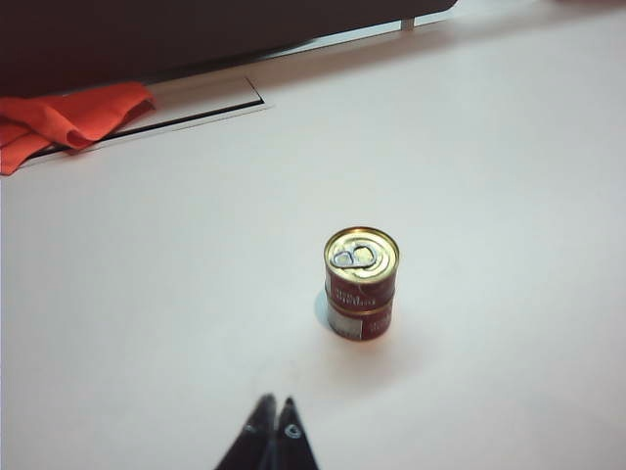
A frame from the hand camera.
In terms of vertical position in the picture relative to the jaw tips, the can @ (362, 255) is further up.
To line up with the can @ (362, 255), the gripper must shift right.
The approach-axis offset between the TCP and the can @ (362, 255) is 207mm.
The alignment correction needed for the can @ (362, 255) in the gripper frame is 37mm to the right and 86mm down.
